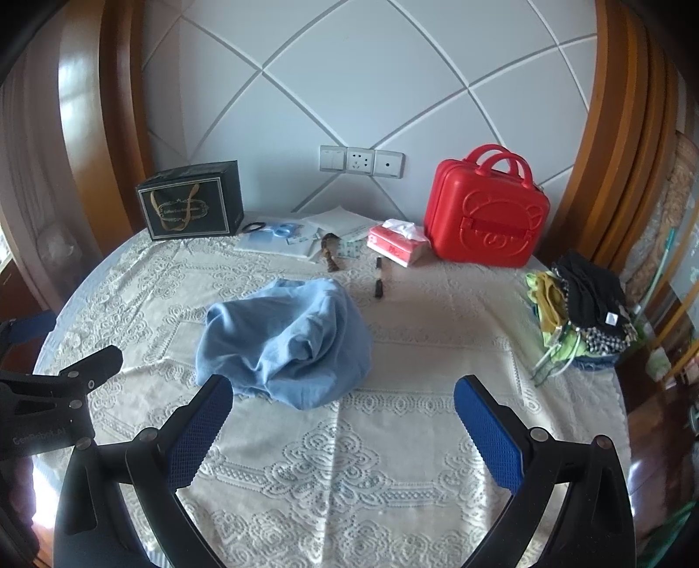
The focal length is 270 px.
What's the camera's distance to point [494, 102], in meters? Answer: 0.560 meters from the camera.
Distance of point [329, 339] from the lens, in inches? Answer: 12.0 inches from the camera.
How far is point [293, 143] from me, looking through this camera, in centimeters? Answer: I'd say 72.8 centimeters.
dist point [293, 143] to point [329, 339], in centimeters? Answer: That's roughly 69.0 centimeters.
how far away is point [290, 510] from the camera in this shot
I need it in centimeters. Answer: It's roughly 26.1 centimeters from the lens.
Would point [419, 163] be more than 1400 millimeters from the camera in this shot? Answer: no
